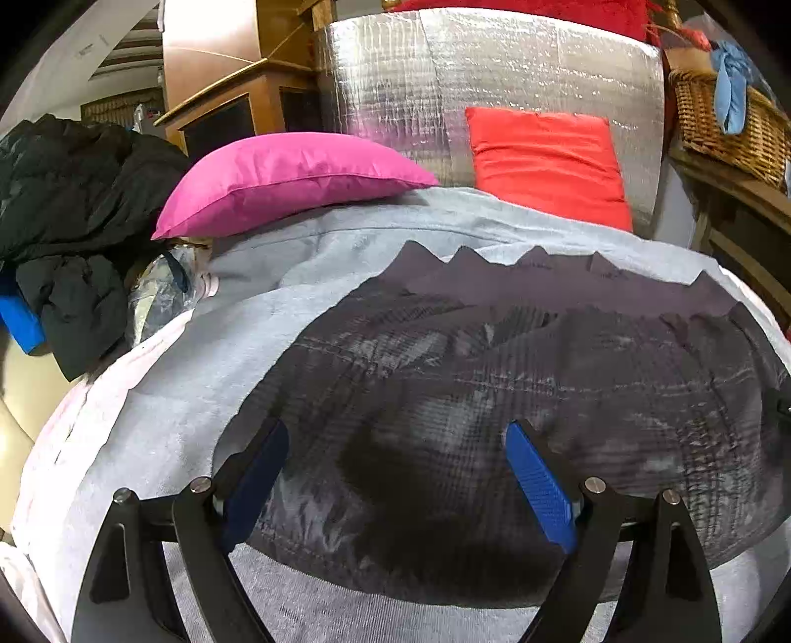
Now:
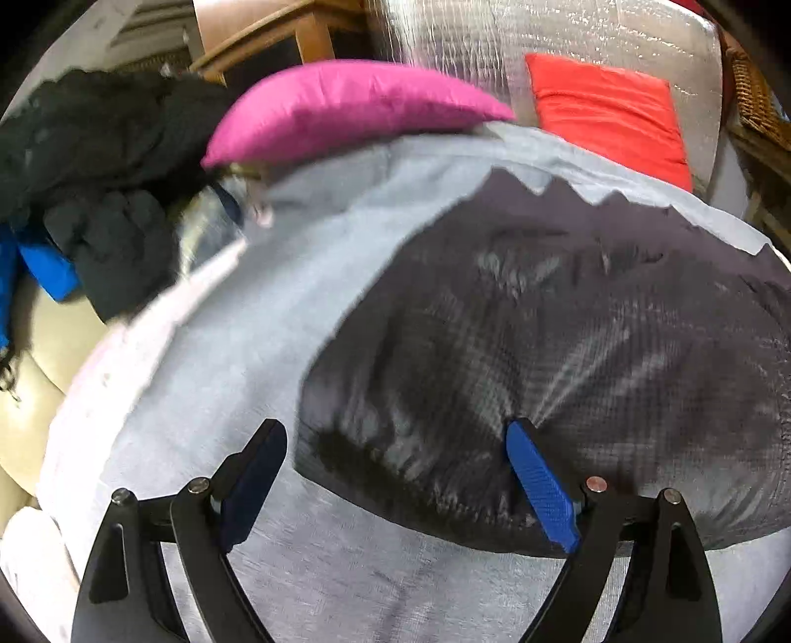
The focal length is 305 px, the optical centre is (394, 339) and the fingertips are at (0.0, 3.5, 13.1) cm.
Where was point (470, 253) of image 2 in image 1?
[349, 339]
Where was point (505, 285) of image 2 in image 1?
[376, 367]
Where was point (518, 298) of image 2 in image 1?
[388, 375]
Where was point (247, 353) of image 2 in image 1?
[185, 423]
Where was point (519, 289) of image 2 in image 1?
[390, 369]
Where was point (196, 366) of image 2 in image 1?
[145, 430]
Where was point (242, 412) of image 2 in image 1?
[179, 474]
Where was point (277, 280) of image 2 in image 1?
[214, 354]
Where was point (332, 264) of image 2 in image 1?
[260, 340]
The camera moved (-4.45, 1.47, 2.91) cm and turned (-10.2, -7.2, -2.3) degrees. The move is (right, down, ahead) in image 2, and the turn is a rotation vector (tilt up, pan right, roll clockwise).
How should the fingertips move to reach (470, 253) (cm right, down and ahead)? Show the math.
Same point in image 1: (349, 339)
Lens distortion: small
With the camera's turn undone = (349, 339) rotated by (10.2, 7.2, 2.3) degrees = (388, 283)
Disparity in x = 388 - 470 = -82 px
Pixels from centre = 388 - 394 = -6 px
Depth = (focal length * move right - pixels from centre * move ahead) / disparity = (305 * (-4.45) - (-6) * 2.91) / (-82) = (-1357.25 - (-17.46)) / (-82) = -1339.79 / (-82) = 16.3 cm
Right of the camera ~ 4.3 cm
Down from the camera ~ -4.8 cm
Offset = (right, down, depth) - fingertips = (4.3, -4.8, 16.3) - (0.0, 3.5, 13.1) = (4.3, -8.3, 3.2) cm
Between the fingers? no
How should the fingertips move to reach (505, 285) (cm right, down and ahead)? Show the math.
Same point in image 1: (376, 367)
Lens distortion: small
With the camera's turn undone = (376, 367) rotated by (10.2, 7.2, 2.3) degrees = (414, 313)
Disparity in x = 414 - 505 = -91 px
Pixels from centre = 414 - 394 = 20 px
Depth = (focal length * move right - pixels from centre * move ahead) / disparity = (305 * (-4.45) - 20 * 2.91) / (-91) = (-1357.25 - 58.2) / (-91) = -1415.45 / (-91) = 15.6 cm
Right of the camera ~ 6.0 cm
Down from the camera ~ -2.9 cm
Offset = (right, down, depth) - fingertips = (6.0, -2.9, 15.6) - (0.0, 3.5, 13.1) = (6.0, -6.4, 2.5) cm
Between the fingers? no
